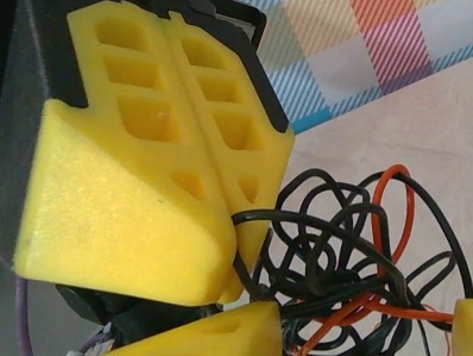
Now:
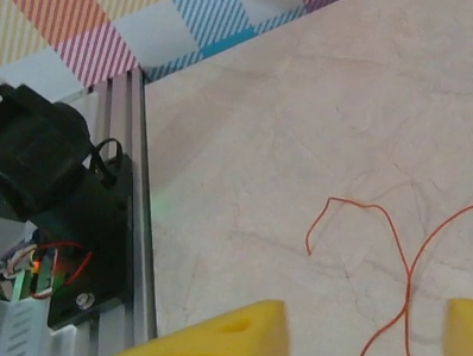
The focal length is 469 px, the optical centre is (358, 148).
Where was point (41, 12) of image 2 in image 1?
hidden
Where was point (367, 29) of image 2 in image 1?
[446, 115]
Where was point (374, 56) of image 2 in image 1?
[454, 146]
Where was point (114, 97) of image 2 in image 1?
hidden
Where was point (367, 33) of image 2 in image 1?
[446, 120]
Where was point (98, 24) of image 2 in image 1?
hidden
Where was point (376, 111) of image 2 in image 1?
[457, 210]
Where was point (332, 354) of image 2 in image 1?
out of view
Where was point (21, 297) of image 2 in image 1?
out of view
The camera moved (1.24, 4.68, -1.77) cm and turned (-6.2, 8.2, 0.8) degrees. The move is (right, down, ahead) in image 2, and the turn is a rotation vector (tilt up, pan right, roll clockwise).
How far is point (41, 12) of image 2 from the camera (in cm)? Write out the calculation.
Same point in image 1: hidden, so can't triangulate
Depth by eye ≈ 59.8 cm
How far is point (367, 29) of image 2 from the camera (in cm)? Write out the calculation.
Same point in image 1: (446, 115)
Lens distortion: small
Without the rotation = (446, 115) rotated by (6.2, -8.2, -0.8) degrees = (378, 64)
Parallax in y = 64 - 29 = 35 px
Pixels from centre = 64 - 148 = -84 px
Depth = (focal length · move down - pixels from centre · move ahead) / parallax = (469 · 4.68 - (-84) · (-1.77)) / 35 = (2194.92 - 148.68) / 35 = 2046.24 / 35 = 58.5 cm
